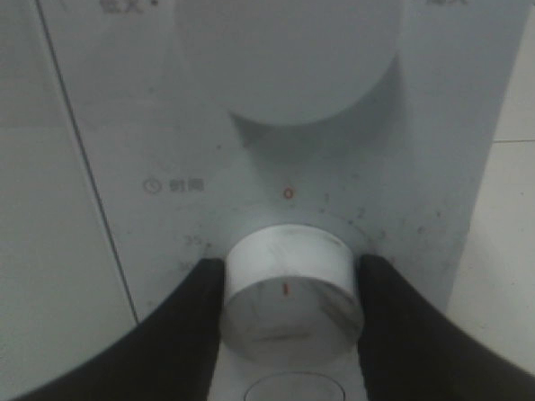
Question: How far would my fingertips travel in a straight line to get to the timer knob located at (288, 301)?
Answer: The straight-line distance between the gripper tips and the timer knob located at (288, 301) is 14 mm.

